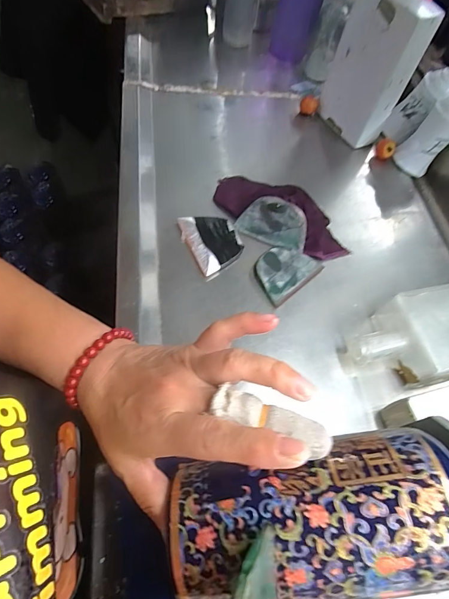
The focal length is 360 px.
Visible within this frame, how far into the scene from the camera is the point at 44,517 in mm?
198

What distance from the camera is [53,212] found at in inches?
40.34

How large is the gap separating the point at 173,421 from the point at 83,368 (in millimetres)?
85

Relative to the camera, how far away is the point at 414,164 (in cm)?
53.7

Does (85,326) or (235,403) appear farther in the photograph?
(85,326)

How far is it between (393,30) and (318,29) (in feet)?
0.757

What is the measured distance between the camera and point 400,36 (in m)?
0.445

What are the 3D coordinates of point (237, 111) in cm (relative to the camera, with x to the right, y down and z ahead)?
(2.2, -30.6, 59.4)

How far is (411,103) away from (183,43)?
41.7cm

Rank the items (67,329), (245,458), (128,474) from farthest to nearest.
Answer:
(67,329) > (128,474) > (245,458)

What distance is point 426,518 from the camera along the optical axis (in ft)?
0.570

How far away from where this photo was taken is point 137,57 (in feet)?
2.147

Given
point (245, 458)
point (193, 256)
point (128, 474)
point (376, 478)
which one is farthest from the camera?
point (193, 256)

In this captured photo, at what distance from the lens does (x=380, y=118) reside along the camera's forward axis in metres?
0.530

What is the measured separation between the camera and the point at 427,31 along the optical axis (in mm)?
442

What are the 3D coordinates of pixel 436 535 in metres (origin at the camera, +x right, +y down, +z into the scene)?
(0.103, 0.115, 0.171)

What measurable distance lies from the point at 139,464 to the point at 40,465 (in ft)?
0.196

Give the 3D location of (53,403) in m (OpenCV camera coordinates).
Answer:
(-0.130, 0.080, 0.270)

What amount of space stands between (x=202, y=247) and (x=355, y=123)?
1.090ft

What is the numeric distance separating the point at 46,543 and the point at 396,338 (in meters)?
0.326

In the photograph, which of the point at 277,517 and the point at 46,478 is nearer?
the point at 277,517

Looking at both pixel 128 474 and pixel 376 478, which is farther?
pixel 128 474

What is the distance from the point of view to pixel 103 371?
234mm
